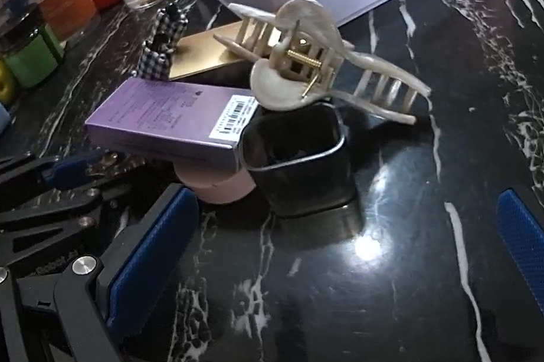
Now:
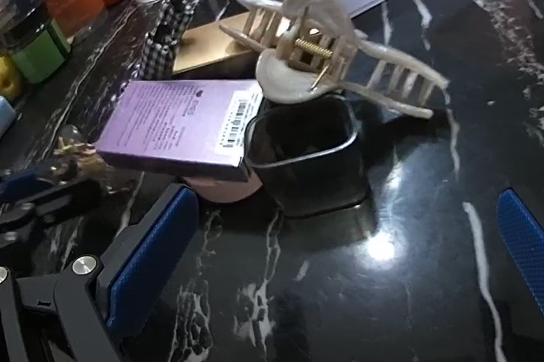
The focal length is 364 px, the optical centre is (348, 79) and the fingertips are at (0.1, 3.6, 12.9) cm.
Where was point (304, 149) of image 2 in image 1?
[295, 154]
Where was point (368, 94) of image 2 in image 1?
[355, 101]
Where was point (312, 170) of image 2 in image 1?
[303, 173]
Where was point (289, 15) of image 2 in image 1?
[281, 27]
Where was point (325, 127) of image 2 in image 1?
[315, 133]
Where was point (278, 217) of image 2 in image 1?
[271, 217]
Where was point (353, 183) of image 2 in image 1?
[341, 185]
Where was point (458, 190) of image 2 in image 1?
[440, 191]
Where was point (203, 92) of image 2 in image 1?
[201, 93]
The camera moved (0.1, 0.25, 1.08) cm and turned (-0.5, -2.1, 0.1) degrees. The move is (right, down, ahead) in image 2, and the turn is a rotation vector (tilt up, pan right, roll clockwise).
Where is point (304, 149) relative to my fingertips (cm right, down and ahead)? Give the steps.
Same point in image 1: (295, 154)
Lens distortion: small
Corrected for the turn = (295, 154) rotated by (0.5, 2.1, -0.1) degrees = (309, 150)
Disparity in x = 309 - 304 = 5 px, too small to triangulate
Depth ≈ 16.8 cm
Right of the camera = (x - centre x) × depth / focal length = (304 - 348) × 16.8 / 364 = -2.0 cm
Down from the camera = (y - centre y) × depth / focal length = (149 - 79) × 16.8 / 364 = 3.2 cm
From the fingertips = (right, down, depth) - fingertips = (-2.0, 3.2, 16.8) - (0.1, 3.6, 12.9) = (-2.1, -0.4, 3.9) cm
Between the fingers? no
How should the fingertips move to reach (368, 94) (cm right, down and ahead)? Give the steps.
Same point in image 1: (355, 101)
Lens distortion: small
Corrected for the turn = (355, 101) rotated by (0.5, 2.1, -0.1) degrees = (368, 98)
Disparity in y = 98 - 94 = 4 px, too small to triangulate
Depth ≈ 16.9 cm
Right of the camera = (x - centre x) × depth / focal length = (368 - 348) × 16.9 / 364 = 0.9 cm
Down from the camera = (y - centre y) × depth / focal length = (94 - 79) × 16.9 / 364 = 0.7 cm
From the fingertips = (right, down, depth) - fingertips = (0.9, 0.7, 16.9) - (0.1, 3.6, 12.9) = (0.8, -2.9, 4.0) cm
Between the fingers? no
